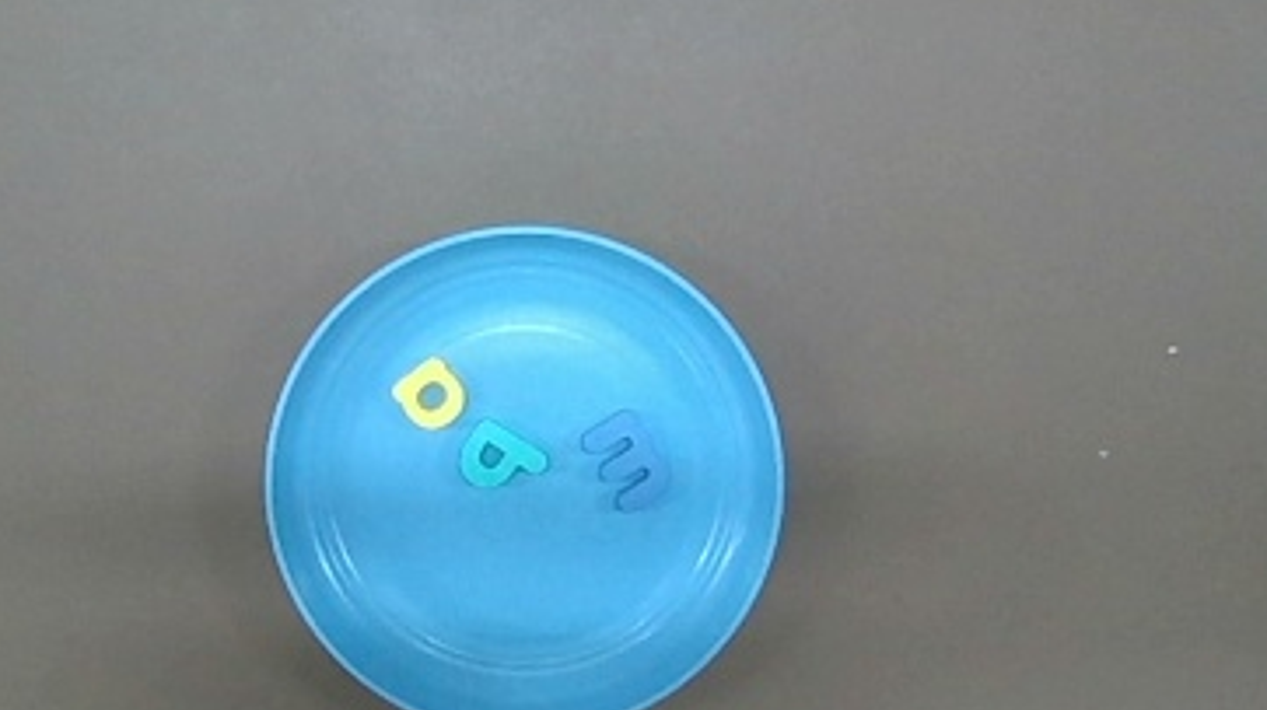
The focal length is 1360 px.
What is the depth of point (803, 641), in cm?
55.1
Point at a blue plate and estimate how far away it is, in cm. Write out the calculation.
Position in the image: (526, 473)
Edges: (267, 482), (782, 482)
Apparent size = 782 - 267 = 515 px
True size ~ 19.7 cm
Distance from the camera = focal length * true size / apparent size = 1360 * 19.7 / 515 = 52.0 cm
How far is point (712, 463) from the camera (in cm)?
53.5
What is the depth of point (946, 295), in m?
0.547
